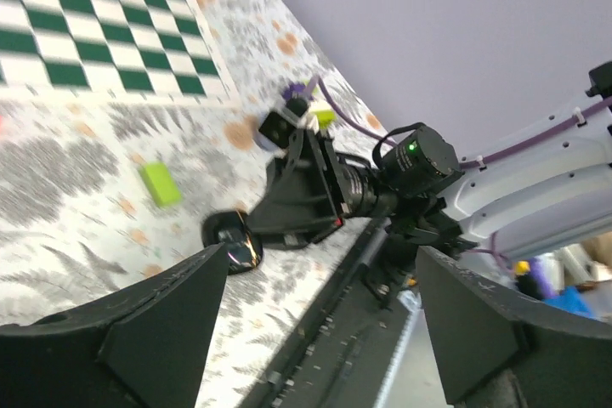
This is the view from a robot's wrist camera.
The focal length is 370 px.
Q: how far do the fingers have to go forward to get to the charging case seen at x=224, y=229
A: 8 cm
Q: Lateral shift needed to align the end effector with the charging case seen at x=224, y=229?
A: 7 cm to the left
